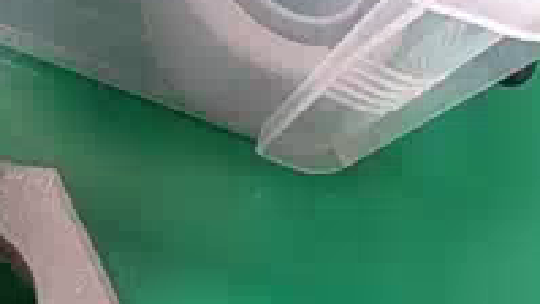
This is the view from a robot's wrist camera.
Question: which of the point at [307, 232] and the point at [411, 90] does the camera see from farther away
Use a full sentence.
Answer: From the camera's viewpoint, the farther of the point at [307, 232] and the point at [411, 90] is the point at [307, 232].

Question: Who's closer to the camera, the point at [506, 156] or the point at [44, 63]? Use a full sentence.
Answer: Of the point at [506, 156] and the point at [44, 63], the one in front from the camera's view is the point at [44, 63].

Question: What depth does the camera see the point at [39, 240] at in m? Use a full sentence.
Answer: Looking through the camera, the point at [39, 240] is about 0.157 m away.

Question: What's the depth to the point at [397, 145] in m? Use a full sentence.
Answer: From where the picture was taken, the point at [397, 145] is about 0.277 m away.

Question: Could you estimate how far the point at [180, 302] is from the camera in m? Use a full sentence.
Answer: The camera is separated from the point at [180, 302] by 0.214 m.

